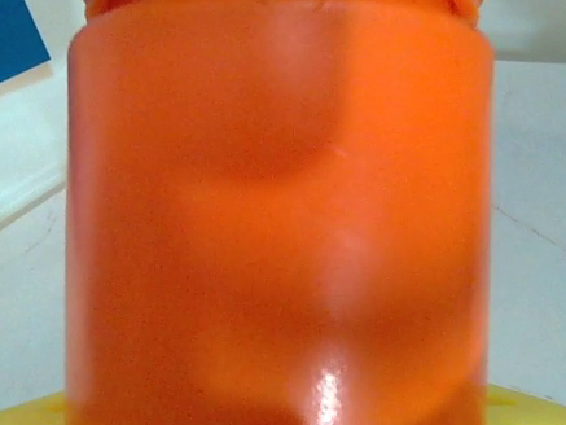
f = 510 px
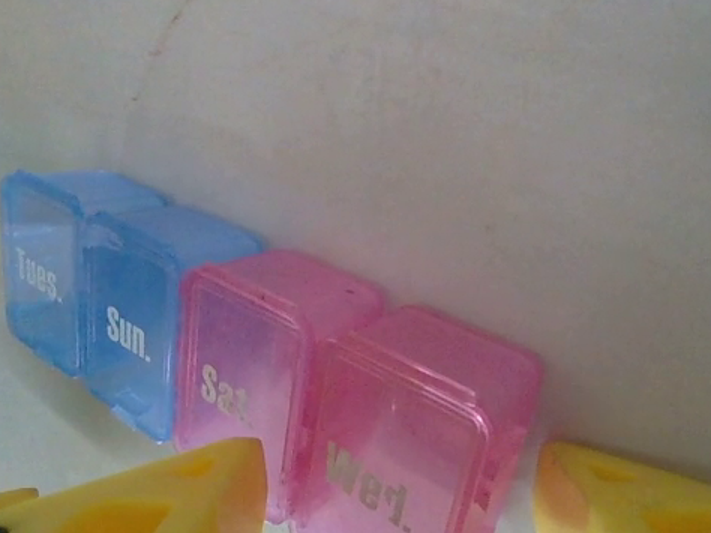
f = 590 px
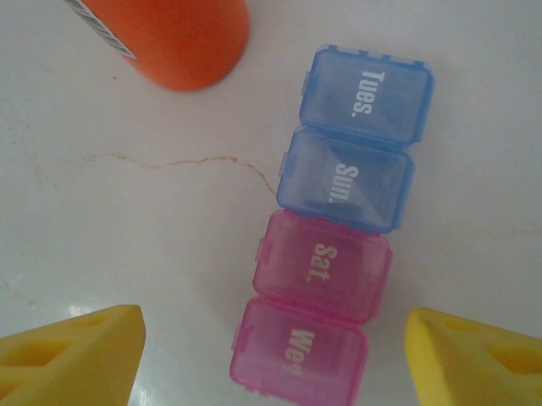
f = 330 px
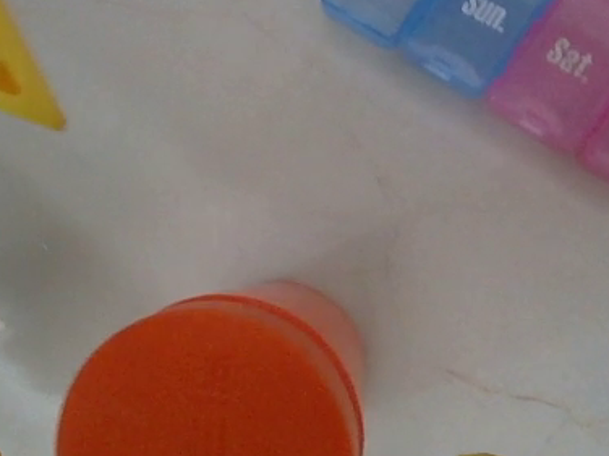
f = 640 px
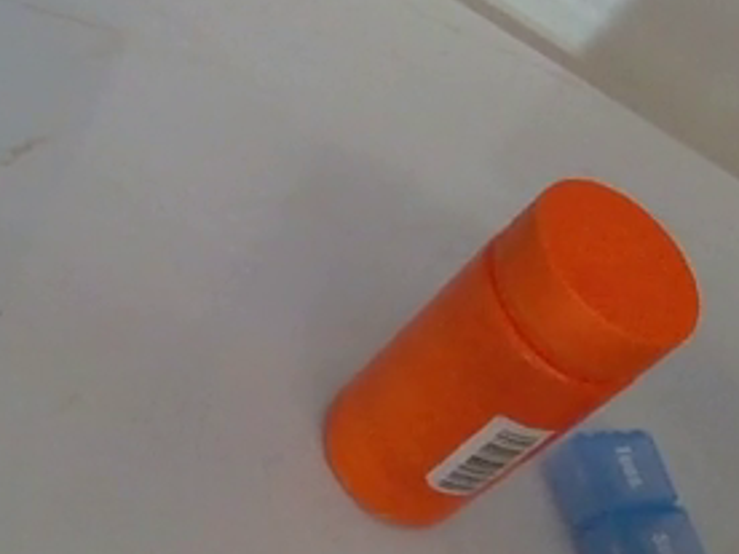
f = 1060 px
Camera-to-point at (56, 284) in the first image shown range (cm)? 43.0
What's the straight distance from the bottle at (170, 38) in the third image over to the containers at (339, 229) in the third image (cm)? 7.9
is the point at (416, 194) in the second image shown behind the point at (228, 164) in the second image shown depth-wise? no
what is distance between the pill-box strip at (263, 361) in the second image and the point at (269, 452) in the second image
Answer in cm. 1.5
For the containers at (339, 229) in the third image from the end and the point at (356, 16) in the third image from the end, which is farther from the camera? point at (356, 16) in the third image from the end
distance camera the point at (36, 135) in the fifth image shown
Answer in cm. 33.7
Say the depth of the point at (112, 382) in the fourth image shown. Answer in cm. 10.1
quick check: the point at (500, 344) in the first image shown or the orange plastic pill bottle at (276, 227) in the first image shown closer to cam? orange plastic pill bottle at (276, 227) in the first image shown
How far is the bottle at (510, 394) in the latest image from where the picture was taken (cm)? 26.8
